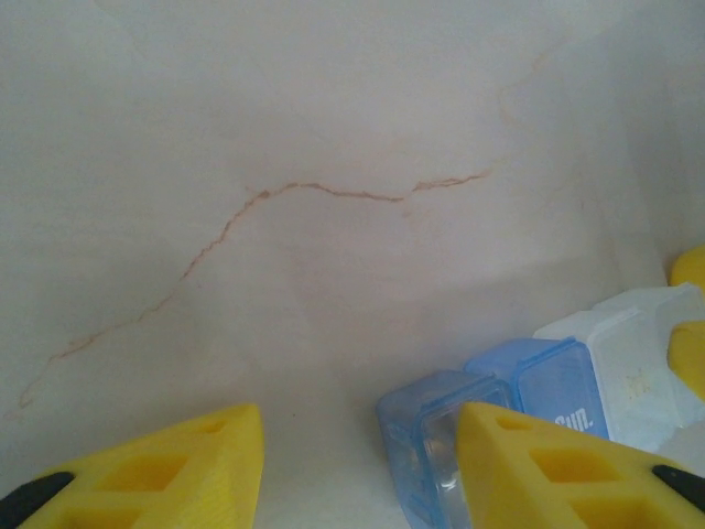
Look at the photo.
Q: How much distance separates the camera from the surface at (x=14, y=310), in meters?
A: 0.081 meters
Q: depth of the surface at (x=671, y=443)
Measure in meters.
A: 0.161 meters
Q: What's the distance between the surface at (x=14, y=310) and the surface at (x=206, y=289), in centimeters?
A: 3.5 centimeters
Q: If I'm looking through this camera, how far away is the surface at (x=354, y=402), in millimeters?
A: 109 millimeters
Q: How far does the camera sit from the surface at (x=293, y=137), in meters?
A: 0.107 meters
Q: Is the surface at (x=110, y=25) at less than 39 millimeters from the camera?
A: No
